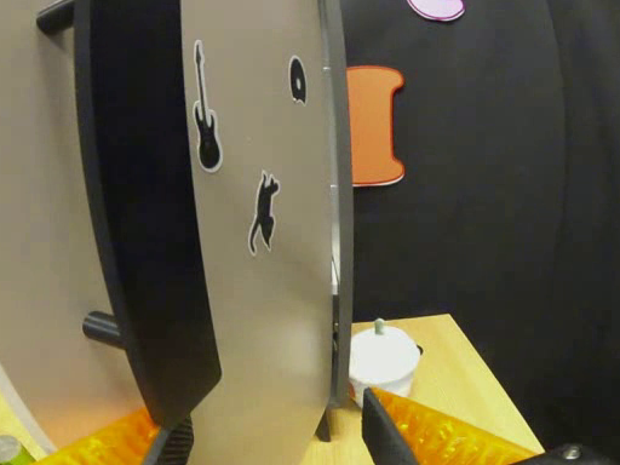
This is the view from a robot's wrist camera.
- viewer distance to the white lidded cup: 64.9 cm
